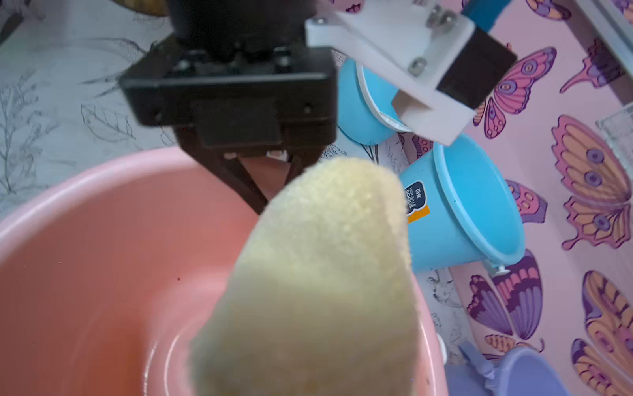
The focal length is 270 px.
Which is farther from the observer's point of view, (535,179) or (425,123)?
(535,179)

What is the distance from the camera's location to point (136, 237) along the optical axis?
0.164 meters

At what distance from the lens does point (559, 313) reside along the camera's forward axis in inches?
18.54

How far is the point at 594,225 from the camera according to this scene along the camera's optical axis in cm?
44.2

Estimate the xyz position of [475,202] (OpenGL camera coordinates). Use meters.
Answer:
(0.299, -0.009, -0.495)

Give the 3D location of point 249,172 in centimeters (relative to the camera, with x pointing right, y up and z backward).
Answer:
(-3.7, 1.3, -14.8)

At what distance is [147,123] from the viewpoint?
0.088 meters

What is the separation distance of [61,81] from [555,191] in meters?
0.765

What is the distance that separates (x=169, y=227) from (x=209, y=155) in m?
0.076

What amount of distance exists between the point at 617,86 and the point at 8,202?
2.669 ft

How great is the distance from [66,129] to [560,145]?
2.441 feet

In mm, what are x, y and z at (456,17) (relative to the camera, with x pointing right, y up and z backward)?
(55, 65, -105)

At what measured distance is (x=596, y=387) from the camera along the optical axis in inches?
16.93

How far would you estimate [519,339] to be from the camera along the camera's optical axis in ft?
1.700

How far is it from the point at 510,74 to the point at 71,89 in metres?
0.733

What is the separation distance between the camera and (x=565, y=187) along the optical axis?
0.474 metres

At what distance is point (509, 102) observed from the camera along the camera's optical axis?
1.802 ft

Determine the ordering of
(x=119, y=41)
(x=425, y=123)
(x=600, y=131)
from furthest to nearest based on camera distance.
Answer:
(x=600, y=131), (x=119, y=41), (x=425, y=123)

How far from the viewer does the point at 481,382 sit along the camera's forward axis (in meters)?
0.269

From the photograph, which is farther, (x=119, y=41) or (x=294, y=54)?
(x=119, y=41)

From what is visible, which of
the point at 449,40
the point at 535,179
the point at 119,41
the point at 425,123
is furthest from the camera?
the point at 535,179

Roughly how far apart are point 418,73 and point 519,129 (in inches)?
22.04
